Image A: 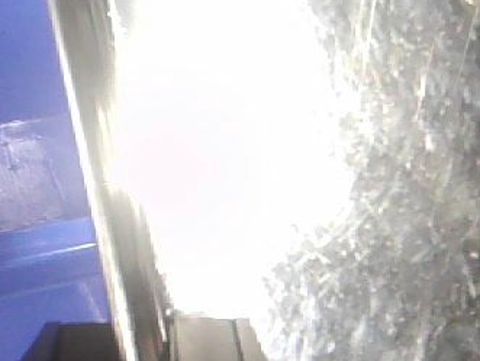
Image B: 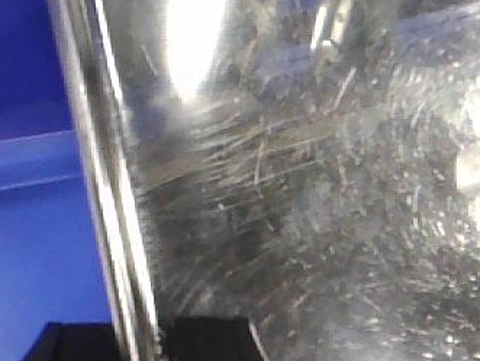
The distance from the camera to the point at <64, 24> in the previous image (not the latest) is 14.4cm.
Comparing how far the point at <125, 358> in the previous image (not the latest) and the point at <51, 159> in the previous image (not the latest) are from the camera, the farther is the point at <51, 159> in the previous image (not the latest).
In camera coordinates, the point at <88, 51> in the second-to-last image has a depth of 14.5cm.
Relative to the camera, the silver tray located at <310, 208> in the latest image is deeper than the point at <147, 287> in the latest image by 3.3cm.
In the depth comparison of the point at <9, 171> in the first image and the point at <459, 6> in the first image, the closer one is the point at <459, 6> in the first image.
